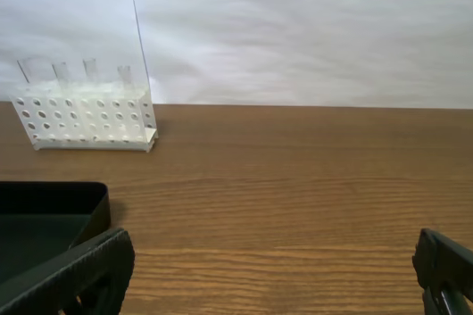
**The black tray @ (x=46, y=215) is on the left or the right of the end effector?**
My answer: left.

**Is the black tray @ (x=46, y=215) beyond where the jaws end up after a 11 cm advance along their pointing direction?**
yes

